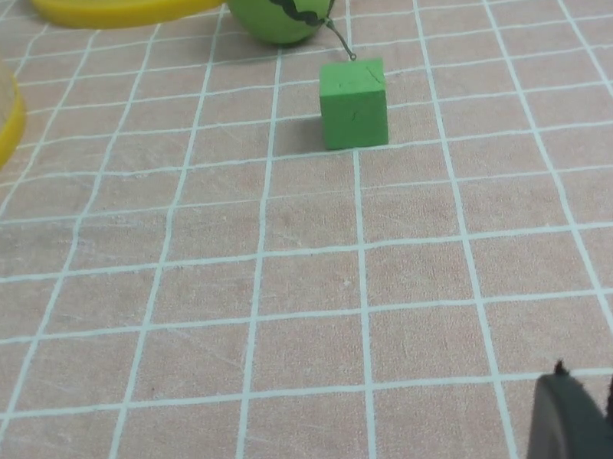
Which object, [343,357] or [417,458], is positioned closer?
[417,458]

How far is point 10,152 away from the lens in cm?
44.7

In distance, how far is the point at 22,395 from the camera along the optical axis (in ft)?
0.981

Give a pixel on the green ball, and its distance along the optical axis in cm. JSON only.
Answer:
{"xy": [280, 4], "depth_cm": 45.8}

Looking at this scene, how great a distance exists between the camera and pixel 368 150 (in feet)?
1.301

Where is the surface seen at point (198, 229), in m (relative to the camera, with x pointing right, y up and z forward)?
(-0.056, 0.000, 0.365)

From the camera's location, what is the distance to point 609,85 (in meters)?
0.409

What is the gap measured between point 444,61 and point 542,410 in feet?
1.280

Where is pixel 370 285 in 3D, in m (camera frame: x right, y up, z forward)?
(0.029, -0.026, 0.316)

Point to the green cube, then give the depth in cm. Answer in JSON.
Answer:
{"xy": [352, 102], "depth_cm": 38.2}

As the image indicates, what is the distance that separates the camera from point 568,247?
31.6cm

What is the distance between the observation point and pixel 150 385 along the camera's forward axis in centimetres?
29.3

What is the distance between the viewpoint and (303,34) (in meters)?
0.491

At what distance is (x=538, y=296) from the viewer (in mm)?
297

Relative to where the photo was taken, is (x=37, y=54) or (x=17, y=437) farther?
(x=37, y=54)

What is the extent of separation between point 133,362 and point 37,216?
0.445 feet

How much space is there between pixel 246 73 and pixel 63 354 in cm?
24.8

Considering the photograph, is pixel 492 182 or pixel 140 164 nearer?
pixel 492 182

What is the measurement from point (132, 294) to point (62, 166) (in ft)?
0.437
